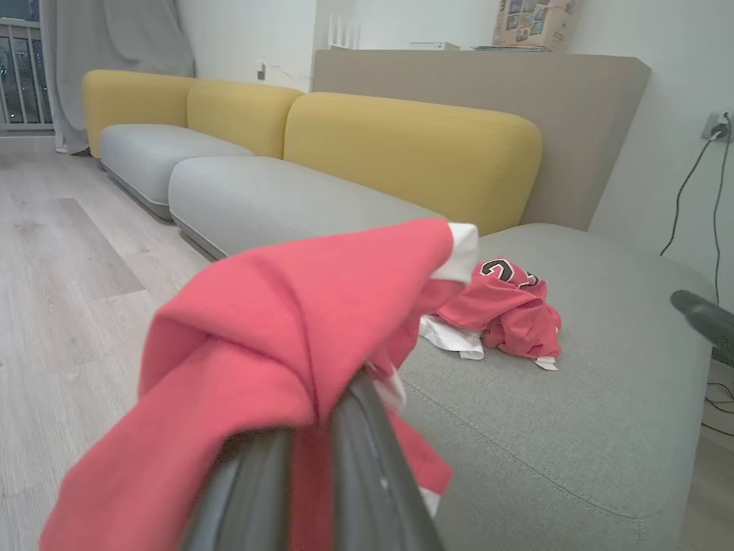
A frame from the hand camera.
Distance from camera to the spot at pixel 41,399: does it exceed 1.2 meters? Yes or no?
no

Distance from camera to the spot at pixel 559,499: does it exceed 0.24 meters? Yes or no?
yes

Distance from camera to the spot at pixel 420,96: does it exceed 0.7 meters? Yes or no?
yes

